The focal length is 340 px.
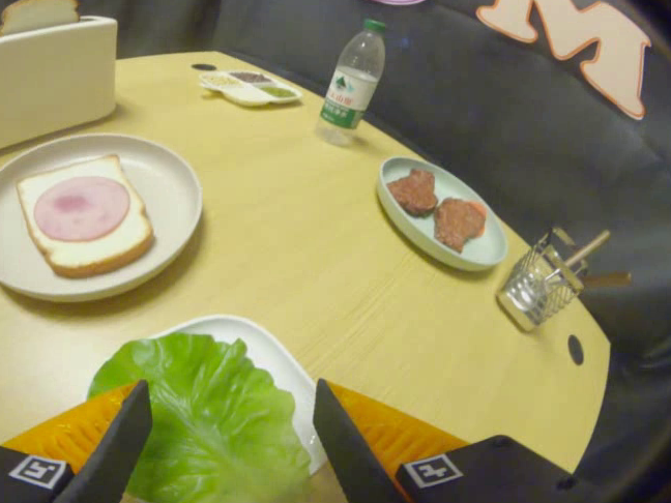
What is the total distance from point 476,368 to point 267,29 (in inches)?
35.69

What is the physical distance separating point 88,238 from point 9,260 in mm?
73

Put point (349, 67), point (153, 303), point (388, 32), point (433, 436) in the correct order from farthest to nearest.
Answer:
point (388, 32) → point (349, 67) → point (153, 303) → point (433, 436)

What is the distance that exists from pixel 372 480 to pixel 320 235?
28.4cm

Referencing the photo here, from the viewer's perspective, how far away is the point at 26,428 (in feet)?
0.370

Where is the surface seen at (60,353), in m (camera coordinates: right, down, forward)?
(-0.175, 0.079, 0.159)

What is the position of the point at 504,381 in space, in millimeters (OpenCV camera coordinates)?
(193, 152, 309)

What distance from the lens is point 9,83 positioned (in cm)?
18.1

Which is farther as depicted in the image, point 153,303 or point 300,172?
point 300,172

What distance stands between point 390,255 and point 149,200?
0.251m

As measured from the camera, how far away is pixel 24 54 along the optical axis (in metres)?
0.171

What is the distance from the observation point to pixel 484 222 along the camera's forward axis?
44.8cm

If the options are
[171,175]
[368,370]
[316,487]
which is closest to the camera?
[316,487]

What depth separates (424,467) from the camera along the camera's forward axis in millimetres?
73

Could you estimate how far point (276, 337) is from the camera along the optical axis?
9.63 inches

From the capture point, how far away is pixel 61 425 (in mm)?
73

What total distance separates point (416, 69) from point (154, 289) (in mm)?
647

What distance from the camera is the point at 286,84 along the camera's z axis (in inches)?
24.72

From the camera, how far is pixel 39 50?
18.4cm

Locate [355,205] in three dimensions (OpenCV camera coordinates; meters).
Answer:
(0.026, -0.062, 0.402)

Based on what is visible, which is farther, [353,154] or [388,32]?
[388,32]

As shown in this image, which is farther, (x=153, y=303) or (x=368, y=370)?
(x=368, y=370)

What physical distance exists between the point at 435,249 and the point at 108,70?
449 mm
